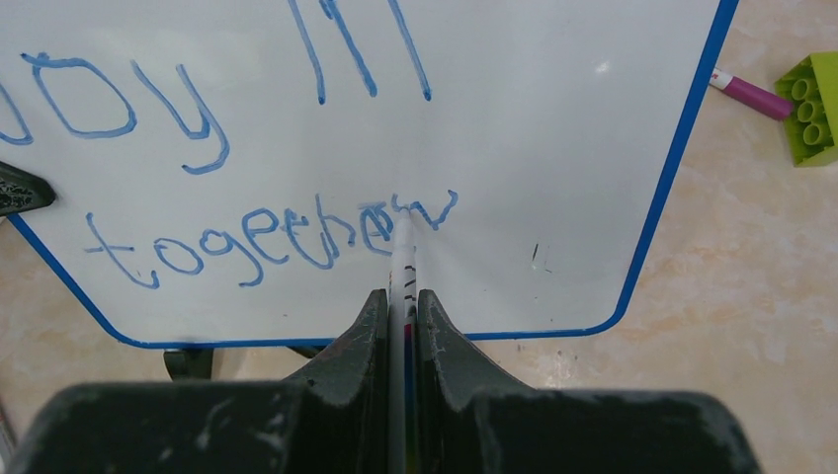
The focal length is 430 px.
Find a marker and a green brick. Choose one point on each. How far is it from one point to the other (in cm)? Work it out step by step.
Marker: pixel (766, 103), depth ≈ 28.3 cm
Green brick: pixel (807, 86), depth ≈ 27.1 cm
Offset across the image ≈ 1.8 cm
Depth offset = 28.3 − 27.1 = 1.2 cm
Straight-line distance = √(offset across the image² + depth offset²) = √(1.8² + 1.2²) = 2.2 cm
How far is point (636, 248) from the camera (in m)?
0.204
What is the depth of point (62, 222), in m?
0.200
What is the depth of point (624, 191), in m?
0.184
